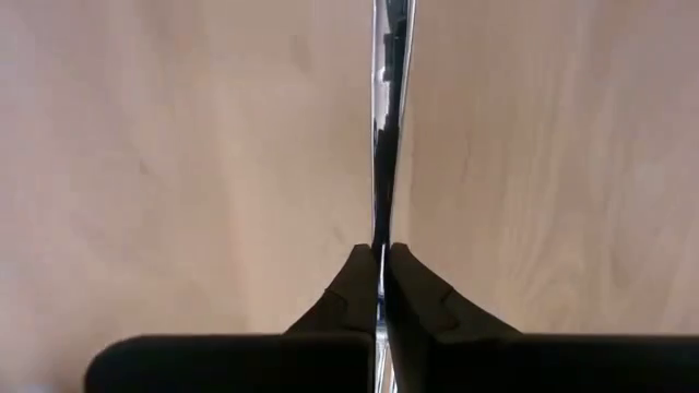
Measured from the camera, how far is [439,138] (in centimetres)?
16.6

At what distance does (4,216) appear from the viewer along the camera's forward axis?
186mm

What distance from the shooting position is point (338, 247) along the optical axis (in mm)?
187

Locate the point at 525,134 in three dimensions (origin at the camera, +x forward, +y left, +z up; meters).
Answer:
(0.164, -0.081, 0.030)

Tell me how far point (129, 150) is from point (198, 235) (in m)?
0.05

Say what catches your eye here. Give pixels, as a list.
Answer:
- slim silver utensil (387,131)

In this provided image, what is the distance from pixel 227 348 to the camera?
3.5 cm

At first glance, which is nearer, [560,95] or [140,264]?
[560,95]

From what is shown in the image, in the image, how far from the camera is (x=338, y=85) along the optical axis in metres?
0.16

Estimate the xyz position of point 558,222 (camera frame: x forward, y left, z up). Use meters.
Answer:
(0.178, -0.105, -0.011)

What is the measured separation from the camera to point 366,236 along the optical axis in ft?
0.61

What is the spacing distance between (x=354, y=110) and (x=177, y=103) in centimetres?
8.2

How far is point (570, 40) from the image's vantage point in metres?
0.15

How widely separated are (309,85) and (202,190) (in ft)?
0.25

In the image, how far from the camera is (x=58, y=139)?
17.1cm

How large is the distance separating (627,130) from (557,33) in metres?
0.06

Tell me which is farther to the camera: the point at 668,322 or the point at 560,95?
the point at 668,322
